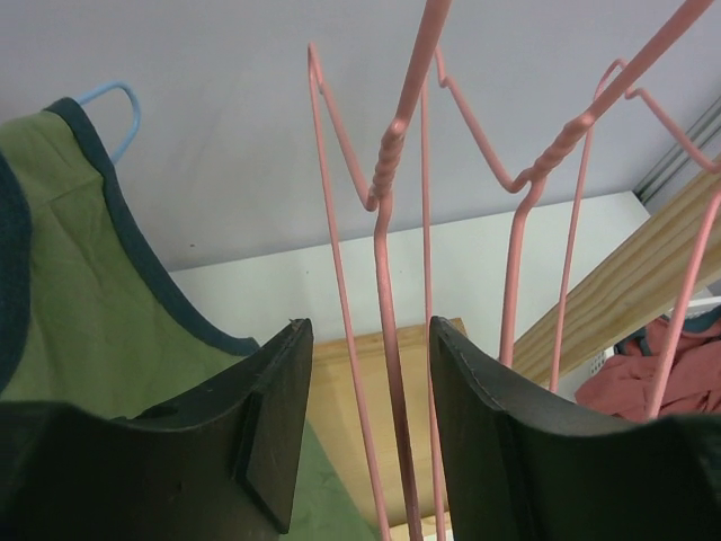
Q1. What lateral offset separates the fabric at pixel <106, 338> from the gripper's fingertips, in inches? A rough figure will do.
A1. My estimate is 6 inches left.

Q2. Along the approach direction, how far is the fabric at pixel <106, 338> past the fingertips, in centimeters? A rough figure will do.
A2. Approximately 6 centimeters.

